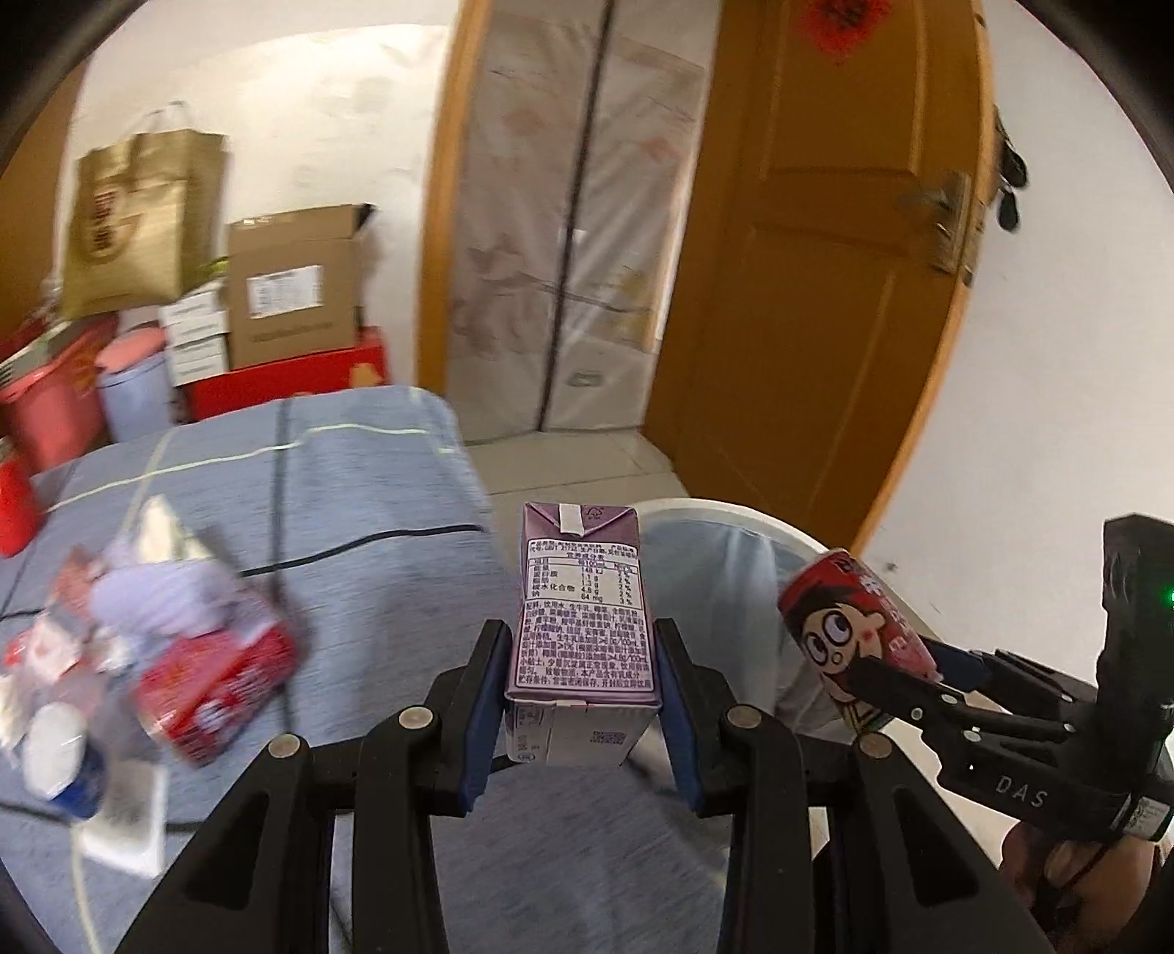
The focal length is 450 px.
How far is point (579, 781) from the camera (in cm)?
17.0
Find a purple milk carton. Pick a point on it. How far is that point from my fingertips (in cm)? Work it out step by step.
Where the fingertips would meet: at (581, 630), depth ≈ 13.1 cm
Purple milk carton: at (585, 687), depth ≈ 9.9 cm
Forward = object depth - fingertip depth = 9.9 - 13.1 = -3.2 cm
Right of the fingertips ≈ 0.1 cm
Down from the fingertips ≈ 0.5 cm
Total distance = sqrt(forward^2 + right^2 + down^2) = sqrt((-3.2)^2 + 0.1^2 + 0.5^2) = 3.2 cm
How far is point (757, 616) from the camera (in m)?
0.369
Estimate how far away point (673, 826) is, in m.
0.165
